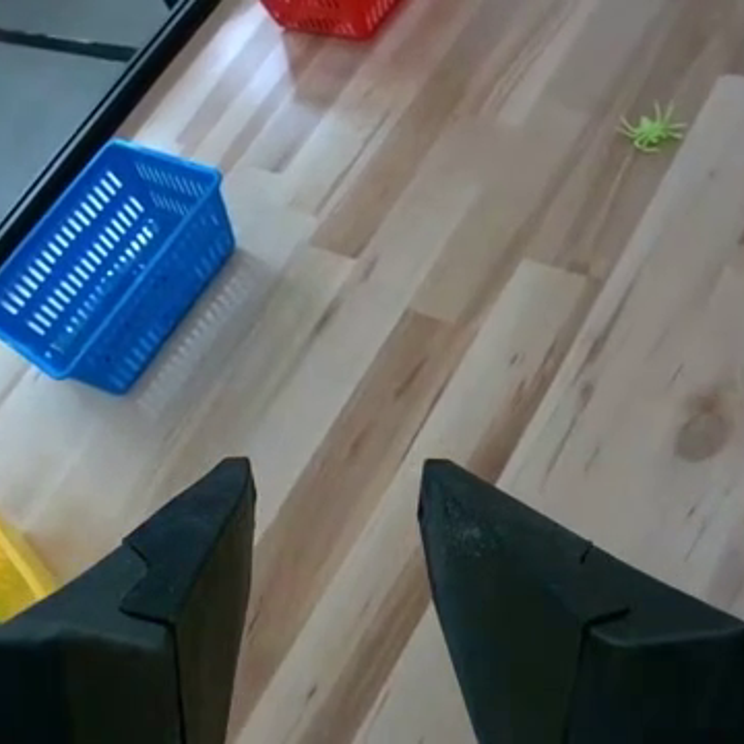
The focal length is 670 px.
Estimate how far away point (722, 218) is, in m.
0.322
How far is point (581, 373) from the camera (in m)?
0.313
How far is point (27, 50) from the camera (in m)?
2.679
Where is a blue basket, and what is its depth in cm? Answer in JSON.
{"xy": [110, 271], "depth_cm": 47.6}
